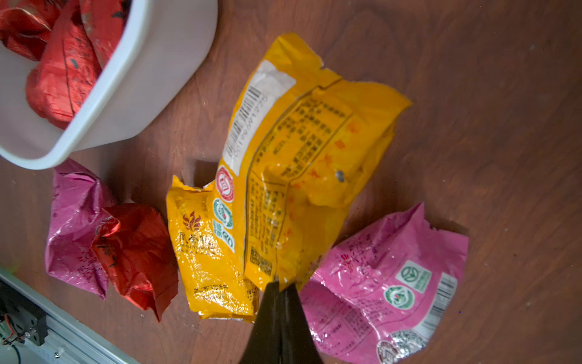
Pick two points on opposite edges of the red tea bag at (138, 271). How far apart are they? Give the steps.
Actual size ≈ 7.3 cm
Endpoints: (120, 205), (148, 307)
Size in the image = √((148 - 120)² + (307 - 205)²) = 106 px
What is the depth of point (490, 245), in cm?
11.8
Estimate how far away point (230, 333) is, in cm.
20.2
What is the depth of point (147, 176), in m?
0.18
